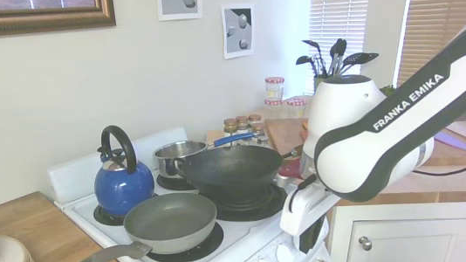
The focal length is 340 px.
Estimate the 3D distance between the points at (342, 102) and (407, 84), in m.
0.139
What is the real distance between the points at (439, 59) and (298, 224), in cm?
31.2
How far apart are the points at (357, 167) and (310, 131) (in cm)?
15.7
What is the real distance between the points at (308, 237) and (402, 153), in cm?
32.2
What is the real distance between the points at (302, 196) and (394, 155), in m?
0.189
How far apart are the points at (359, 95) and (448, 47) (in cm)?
16.1
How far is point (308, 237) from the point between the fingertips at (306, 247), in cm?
4.3
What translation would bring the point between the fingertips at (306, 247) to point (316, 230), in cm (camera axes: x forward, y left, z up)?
-3.5, -0.6, 4.3
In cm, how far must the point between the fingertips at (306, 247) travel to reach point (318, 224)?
7.0
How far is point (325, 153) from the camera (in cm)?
44.5
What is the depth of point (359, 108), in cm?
50.1
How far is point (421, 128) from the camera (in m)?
0.360
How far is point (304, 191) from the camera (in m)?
0.564
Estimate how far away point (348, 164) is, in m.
0.420
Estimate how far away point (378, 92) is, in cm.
49.5
